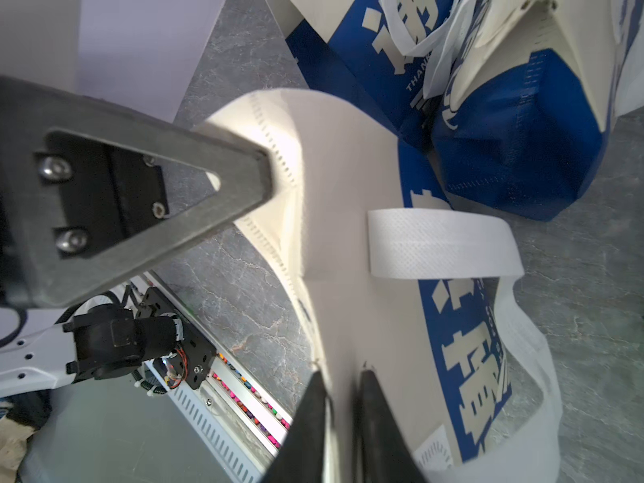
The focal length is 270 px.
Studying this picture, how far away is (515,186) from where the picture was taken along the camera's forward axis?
0.248 meters

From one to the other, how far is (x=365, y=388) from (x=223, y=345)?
43.1 cm

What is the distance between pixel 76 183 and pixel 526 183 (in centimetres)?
29.9

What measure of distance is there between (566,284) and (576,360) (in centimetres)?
6.9

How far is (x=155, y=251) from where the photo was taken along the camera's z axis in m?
0.086

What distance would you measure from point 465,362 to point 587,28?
15.3cm

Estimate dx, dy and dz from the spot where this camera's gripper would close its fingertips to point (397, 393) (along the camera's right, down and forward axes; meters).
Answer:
(0.021, 0.005, 0.005)

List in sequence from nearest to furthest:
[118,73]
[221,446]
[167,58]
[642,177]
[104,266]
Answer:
[104,266]
[642,177]
[221,446]
[118,73]
[167,58]

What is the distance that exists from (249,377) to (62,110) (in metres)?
0.418

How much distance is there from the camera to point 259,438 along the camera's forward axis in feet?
1.328

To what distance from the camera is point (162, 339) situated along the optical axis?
1.502ft

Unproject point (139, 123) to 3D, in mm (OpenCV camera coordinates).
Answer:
(-52, -32, 81)

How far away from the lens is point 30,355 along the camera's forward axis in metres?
0.348

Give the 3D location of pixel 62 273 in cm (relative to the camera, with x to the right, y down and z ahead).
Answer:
(-7.5, 0.9, 8.5)

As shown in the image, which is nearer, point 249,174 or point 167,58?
point 249,174

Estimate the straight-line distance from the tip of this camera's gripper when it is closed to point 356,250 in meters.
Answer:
0.046

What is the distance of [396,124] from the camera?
26.9cm

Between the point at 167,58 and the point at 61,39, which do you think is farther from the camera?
the point at 167,58

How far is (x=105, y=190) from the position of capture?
0.097 meters

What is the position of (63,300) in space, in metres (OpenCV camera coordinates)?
(-0.076, 0.016, 0.086)

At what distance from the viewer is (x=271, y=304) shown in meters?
0.422

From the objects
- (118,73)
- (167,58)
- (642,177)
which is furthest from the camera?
(167,58)

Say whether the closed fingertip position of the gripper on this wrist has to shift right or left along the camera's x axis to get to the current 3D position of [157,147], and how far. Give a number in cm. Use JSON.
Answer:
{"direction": "left", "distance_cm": 5.6}

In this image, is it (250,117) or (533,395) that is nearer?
(250,117)

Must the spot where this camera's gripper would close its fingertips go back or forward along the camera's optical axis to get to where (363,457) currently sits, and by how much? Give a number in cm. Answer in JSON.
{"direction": "back", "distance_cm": 1.9}

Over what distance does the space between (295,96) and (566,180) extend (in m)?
0.216

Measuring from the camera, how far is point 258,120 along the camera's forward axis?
0.292 ft
